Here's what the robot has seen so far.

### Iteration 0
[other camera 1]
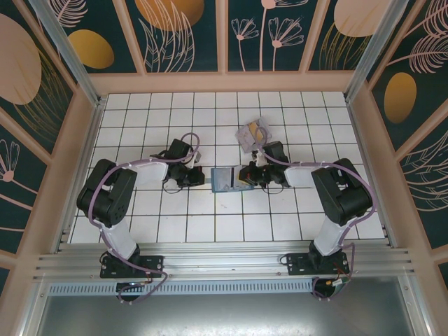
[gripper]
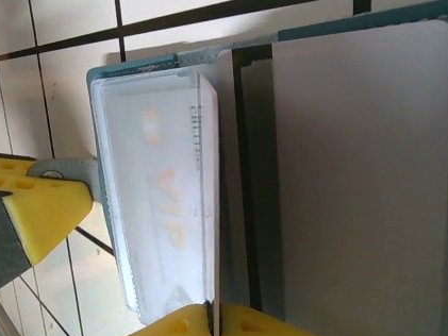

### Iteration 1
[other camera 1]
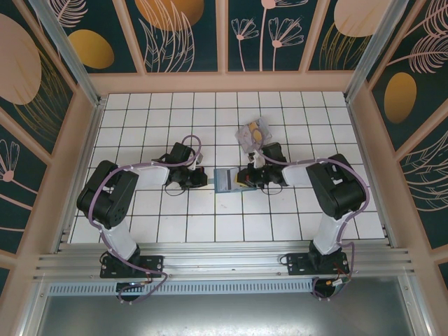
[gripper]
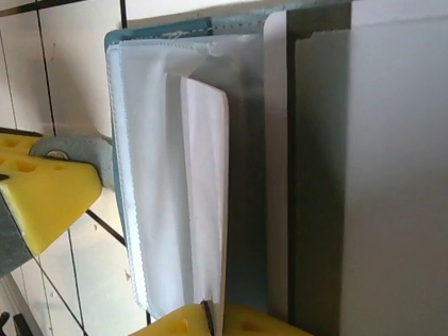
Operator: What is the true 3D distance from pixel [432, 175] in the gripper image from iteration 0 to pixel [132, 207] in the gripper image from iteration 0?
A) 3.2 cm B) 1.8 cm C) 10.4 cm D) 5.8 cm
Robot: C) 10.4 cm
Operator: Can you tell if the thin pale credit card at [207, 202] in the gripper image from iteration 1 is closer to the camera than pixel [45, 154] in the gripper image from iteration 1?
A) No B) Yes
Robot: B) Yes
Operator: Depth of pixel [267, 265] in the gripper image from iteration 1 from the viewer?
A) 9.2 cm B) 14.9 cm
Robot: A) 9.2 cm
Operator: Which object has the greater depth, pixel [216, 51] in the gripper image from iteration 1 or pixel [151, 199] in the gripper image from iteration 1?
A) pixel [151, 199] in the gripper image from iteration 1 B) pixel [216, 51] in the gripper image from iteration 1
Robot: A) pixel [151, 199] in the gripper image from iteration 1
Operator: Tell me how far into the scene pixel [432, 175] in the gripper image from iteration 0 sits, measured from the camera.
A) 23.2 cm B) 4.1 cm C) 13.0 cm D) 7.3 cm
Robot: D) 7.3 cm
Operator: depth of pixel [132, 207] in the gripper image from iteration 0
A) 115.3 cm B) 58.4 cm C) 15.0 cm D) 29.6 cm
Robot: C) 15.0 cm
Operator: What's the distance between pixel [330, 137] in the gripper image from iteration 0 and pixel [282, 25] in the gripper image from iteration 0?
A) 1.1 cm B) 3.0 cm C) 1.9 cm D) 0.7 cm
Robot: B) 3.0 cm
